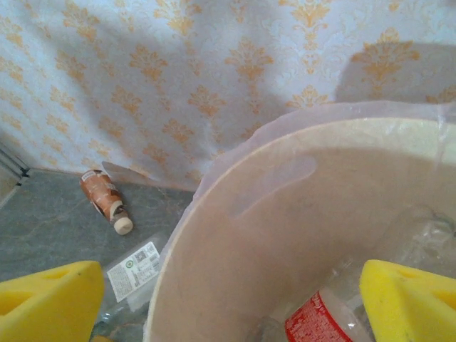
Which way the bin @ column 214, row 235 moves to reach the red-labelled bottle @ column 325, row 320, left or right in the image: right.
The bin @ column 214, row 235 is the target; the vertical direction the red-labelled bottle @ column 325, row 320 needs to travel in the image is up.
